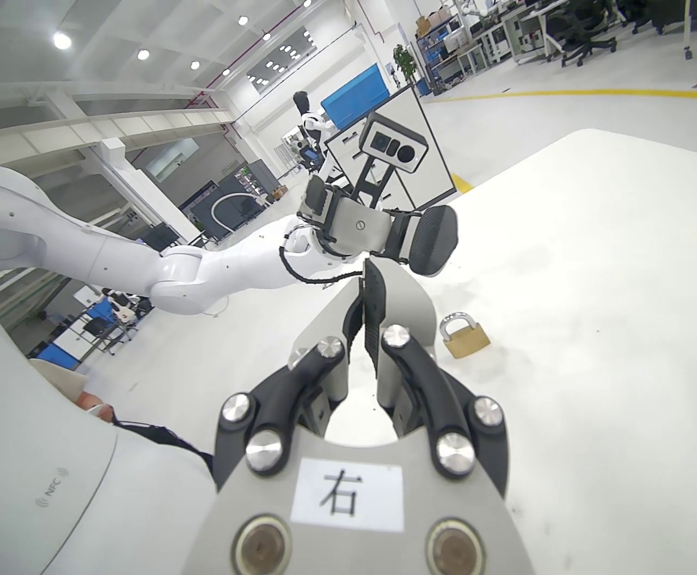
Looking at this photo, what's the depth of the padlock located at 463,337? No need to be exact. Approximately 283 mm.
what is distance of the spot at 524,367 to the camera
No need to be exact. Estimated at 246 mm.
Which is at less depth: the spot at 596,69 or the spot at 178,59? It looks like the spot at 596,69 is nearer.
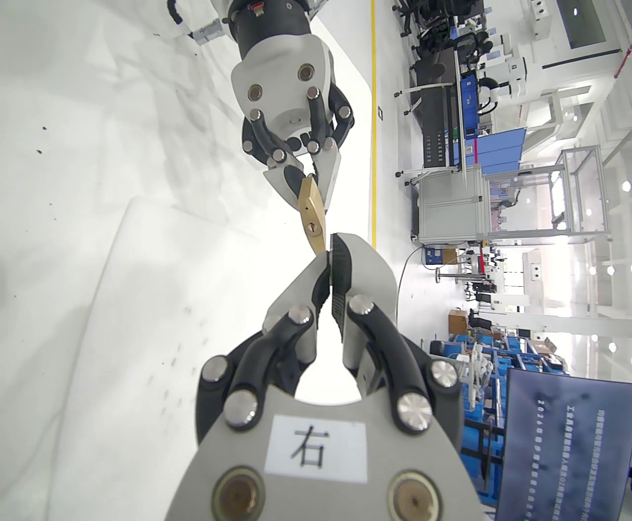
Looking at this photo, what's the depth of the spot at 177,114? No need to be exact. Approximately 236 mm.
what is distance of the spot at 510,432 to the camera
No need to be exact. Estimated at 1579 mm.
Which is at less depth: the spot at 501,226 or the spot at 113,223? It looks like the spot at 113,223 is nearer.
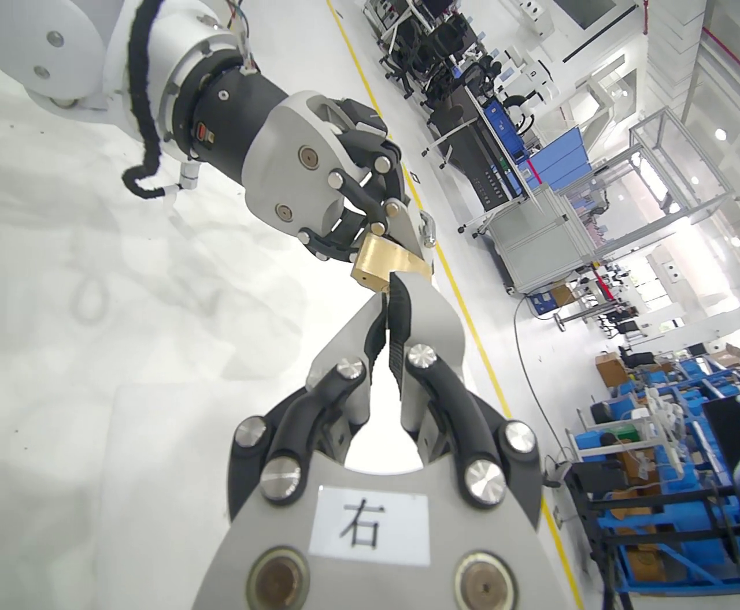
Looking at this photo, what's the depth of the spot at 113,223? No need to be exact. Approximately 214 mm.
what is distance of the spot at 383,283 to the camera
No need to be exact. Estimated at 153 mm.
Which is at less depth: the spot at 394,264 or the spot at 188,285? It looks like the spot at 394,264 is nearer.
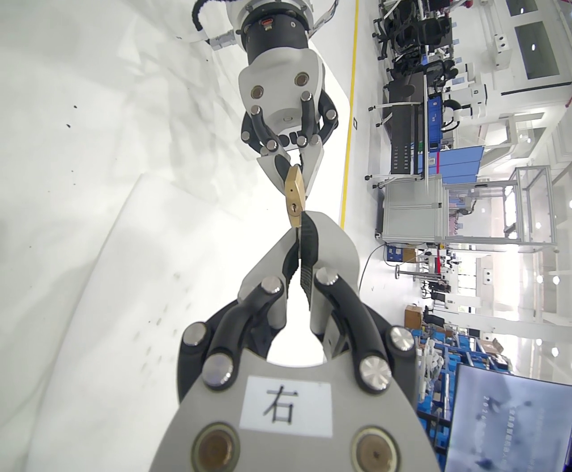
Looking at this photo, what's the depth of the spot at 475,56? No need to be exact. Approximately 4682 mm.
what is distance of the spot at 468,216 to the camera
No need to be exact. Estimated at 2689 mm.
Which is at less depth: the spot at 178,145 or the spot at 100,375? It looks like the spot at 100,375 is nearer.
